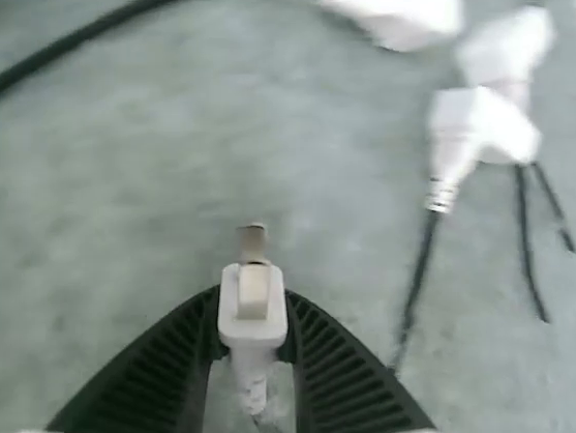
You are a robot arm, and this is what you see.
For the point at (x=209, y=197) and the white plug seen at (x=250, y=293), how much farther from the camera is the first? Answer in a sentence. It's 50 mm farther away.
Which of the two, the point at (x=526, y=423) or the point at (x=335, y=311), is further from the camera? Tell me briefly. The point at (x=526, y=423), I'd say.
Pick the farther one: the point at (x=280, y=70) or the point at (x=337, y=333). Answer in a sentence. The point at (x=280, y=70) is the more distant one.
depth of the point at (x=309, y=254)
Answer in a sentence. It's roughly 187 mm from the lens.
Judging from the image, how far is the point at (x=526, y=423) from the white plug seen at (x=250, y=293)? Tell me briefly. roughly 272 mm
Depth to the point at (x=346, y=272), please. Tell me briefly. Somewhere near 199 mm.
